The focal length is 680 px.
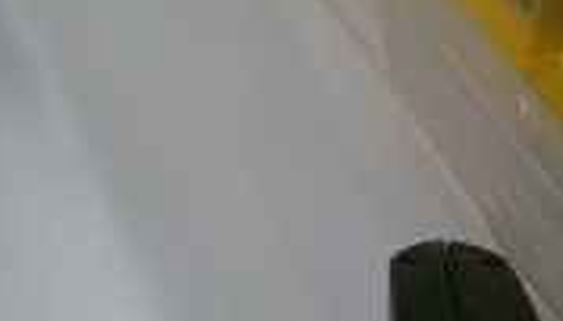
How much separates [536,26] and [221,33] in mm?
105

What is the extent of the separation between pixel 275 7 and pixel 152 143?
0.06 m

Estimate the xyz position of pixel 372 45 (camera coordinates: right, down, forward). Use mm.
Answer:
(29, -36, 218)

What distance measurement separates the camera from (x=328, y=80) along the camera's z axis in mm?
217

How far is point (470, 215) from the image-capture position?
0.19 m

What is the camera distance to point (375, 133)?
20.5 cm

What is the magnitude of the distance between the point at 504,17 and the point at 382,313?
0.282 ft

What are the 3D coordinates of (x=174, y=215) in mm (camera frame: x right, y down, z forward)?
(-31, 17, 208)

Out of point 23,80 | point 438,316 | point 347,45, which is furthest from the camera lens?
point 23,80

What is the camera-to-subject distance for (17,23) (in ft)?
0.83

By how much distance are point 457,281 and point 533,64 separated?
98mm

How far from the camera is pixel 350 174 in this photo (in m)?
0.20

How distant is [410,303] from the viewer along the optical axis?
0.09m

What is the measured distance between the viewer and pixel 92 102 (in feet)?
0.76

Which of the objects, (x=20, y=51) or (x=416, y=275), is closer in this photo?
(x=416, y=275)

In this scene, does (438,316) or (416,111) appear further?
(416,111)

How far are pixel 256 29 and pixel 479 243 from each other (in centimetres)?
10.2

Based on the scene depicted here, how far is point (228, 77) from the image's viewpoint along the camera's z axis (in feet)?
0.74

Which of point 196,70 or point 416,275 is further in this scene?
point 196,70

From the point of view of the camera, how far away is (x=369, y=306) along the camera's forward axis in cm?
18.2

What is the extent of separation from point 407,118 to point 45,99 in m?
0.12

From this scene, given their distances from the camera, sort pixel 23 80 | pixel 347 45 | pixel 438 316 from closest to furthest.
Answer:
pixel 438 316, pixel 347 45, pixel 23 80

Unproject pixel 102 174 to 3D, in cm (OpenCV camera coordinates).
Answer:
(-5.4, 0.5, 22.0)
